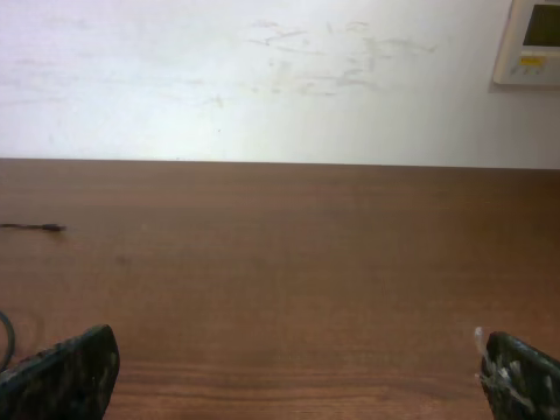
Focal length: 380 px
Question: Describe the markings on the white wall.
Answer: faint scuffs and scratches

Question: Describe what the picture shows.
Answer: A mostly empty brown surface stands against a scuffed white wall, with dark gripper fingers at the bottom corners, cable ends at the left and a white device with a screen at the top right.

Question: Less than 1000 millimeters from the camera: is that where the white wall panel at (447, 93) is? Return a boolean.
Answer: true

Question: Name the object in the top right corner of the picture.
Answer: white device with a dark screen

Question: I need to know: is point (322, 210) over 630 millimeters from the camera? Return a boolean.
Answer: false

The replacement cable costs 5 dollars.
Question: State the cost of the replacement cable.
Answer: 5 dollars

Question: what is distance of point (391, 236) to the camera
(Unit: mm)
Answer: 444

